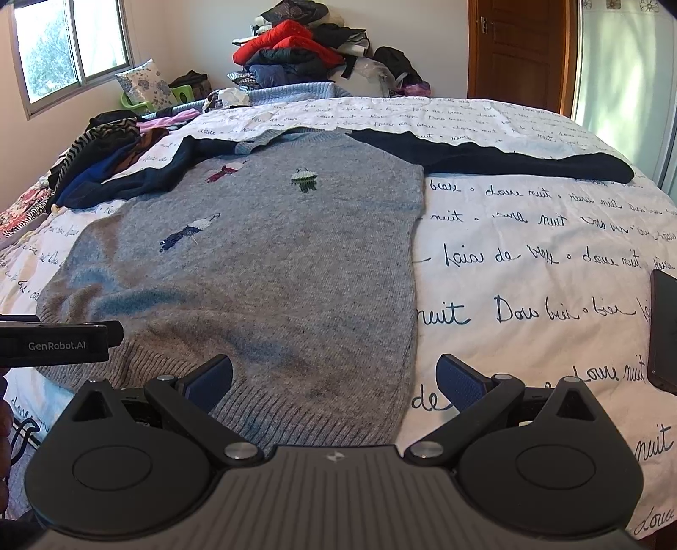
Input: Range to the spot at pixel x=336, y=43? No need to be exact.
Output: 1.63 meters
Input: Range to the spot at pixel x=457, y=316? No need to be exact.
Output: 0.20 meters
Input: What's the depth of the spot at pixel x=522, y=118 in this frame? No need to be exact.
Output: 0.57 meters
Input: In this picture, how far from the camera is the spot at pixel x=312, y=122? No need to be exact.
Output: 0.58 meters
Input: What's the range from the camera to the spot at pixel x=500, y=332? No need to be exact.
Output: 0.19 meters
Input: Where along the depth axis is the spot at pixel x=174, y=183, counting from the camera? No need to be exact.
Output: 0.43 meters
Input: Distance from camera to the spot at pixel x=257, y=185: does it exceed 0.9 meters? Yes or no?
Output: no
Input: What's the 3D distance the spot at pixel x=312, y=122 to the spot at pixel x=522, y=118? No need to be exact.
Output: 0.48 meters
